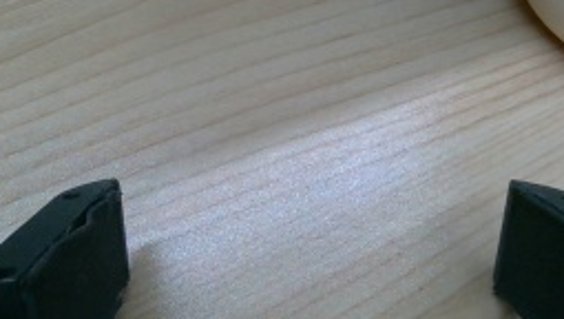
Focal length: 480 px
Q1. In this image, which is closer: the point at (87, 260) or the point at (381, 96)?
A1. The point at (87, 260)

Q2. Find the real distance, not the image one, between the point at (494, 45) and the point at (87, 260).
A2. 12.1 centimeters

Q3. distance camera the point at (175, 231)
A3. 10.8 centimeters

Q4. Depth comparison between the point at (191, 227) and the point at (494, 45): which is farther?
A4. The point at (494, 45)

